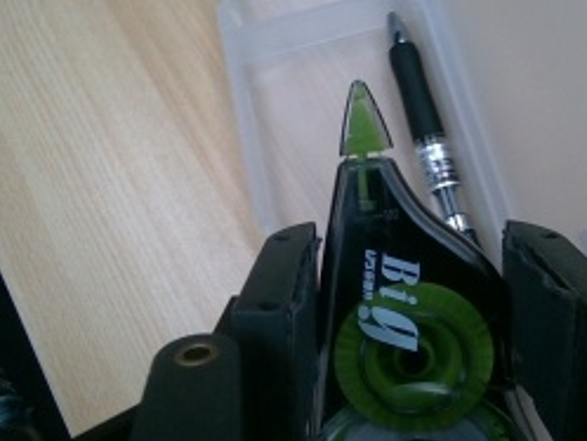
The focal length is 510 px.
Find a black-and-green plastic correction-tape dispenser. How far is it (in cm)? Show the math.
Position in the image: (404, 333)
Endpoints: (320, 293), (506, 297)
Apparent size = √((506 - 320)² + (297 - 293)²) = 186 px
Physical size ≈ 3.3 cm
Distance = focal length · physical size / apparent size = 510 · 3.3 / 186 = 9.0 cm
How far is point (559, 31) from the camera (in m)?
0.193
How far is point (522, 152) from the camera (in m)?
0.182
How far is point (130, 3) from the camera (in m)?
0.211
